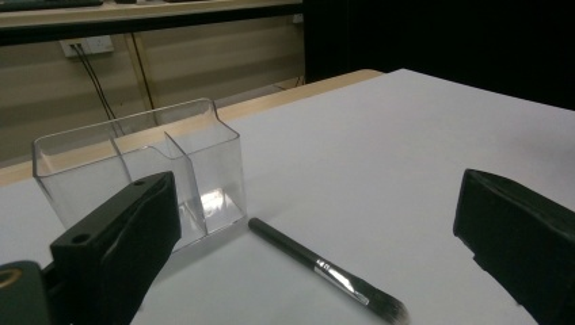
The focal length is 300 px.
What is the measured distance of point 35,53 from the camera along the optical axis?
1.066 meters

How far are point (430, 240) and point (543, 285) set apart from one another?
0.677 ft

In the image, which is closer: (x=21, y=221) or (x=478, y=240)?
(x=478, y=240)

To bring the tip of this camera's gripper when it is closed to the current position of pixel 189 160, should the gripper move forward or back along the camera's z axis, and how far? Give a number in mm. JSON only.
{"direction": "forward", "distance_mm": 97}

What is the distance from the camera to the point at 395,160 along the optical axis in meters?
0.360

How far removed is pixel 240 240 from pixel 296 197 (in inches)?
2.99

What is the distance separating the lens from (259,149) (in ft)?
1.253

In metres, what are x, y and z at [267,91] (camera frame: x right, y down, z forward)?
(-0.129, -0.454, 1.876)

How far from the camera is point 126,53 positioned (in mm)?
1260

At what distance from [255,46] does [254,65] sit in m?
0.106

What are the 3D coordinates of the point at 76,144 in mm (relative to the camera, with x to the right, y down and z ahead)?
(-153, -13, 211)

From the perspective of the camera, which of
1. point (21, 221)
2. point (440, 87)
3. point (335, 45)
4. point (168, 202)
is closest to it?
point (168, 202)

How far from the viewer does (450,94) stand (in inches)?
21.22

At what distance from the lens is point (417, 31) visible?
3.779 feet

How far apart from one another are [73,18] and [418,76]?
3.771 feet

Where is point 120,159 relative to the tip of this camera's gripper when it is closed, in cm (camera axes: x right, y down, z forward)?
(-11.3, -1.0, 6.8)

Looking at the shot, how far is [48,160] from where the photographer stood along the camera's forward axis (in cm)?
20.0

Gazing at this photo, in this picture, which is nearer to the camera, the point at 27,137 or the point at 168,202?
the point at 168,202

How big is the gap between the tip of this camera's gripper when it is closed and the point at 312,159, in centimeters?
25.1

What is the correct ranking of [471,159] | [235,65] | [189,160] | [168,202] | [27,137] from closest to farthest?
[168,202]
[189,160]
[471,159]
[27,137]
[235,65]

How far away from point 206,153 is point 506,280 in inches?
7.41

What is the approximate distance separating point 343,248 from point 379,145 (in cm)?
18.6

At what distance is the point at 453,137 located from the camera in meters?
0.406

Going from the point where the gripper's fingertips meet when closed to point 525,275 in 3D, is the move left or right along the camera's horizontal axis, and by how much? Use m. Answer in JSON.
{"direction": "right", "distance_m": 0.045}

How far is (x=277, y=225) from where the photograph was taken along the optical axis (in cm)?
27.0

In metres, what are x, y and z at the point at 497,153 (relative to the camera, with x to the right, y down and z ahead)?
(0.264, -0.011, 0.370)
